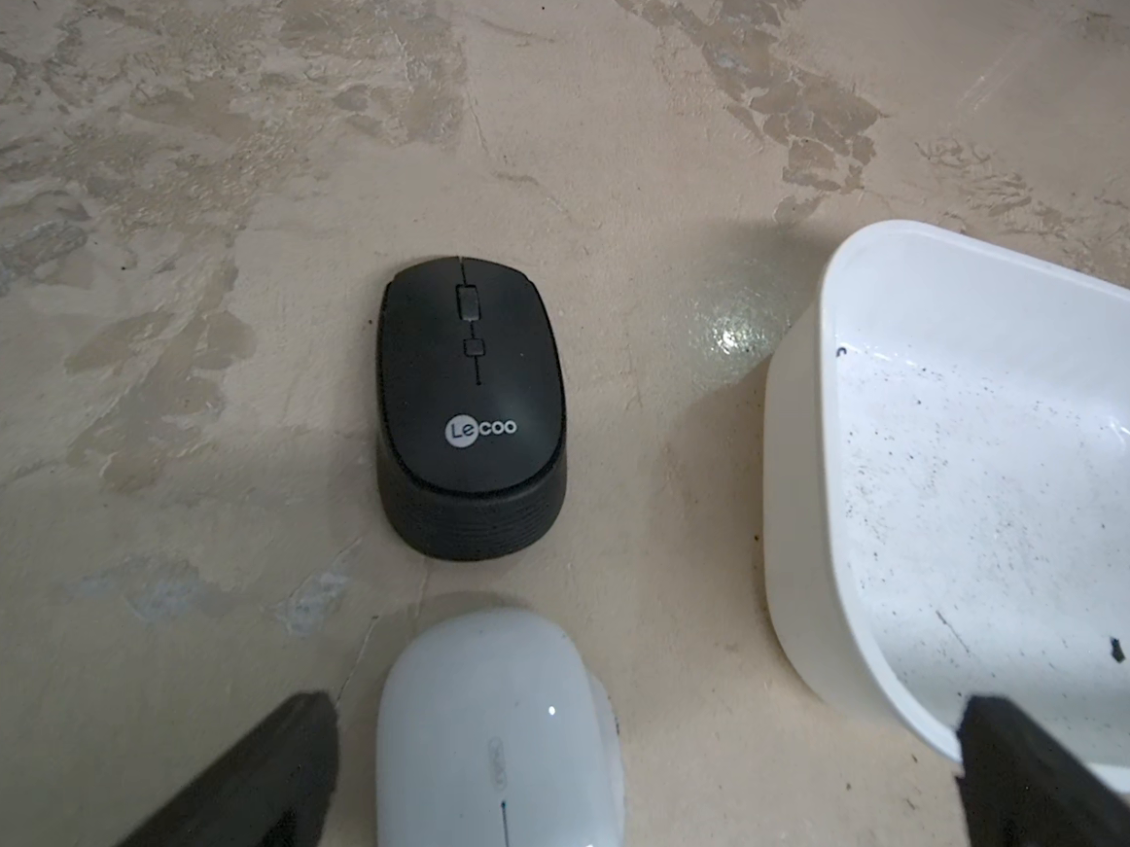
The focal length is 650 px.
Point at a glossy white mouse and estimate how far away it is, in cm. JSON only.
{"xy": [501, 790], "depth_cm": 15.6}
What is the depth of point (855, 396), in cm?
27.5
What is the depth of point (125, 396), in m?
0.191
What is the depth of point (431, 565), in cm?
19.9
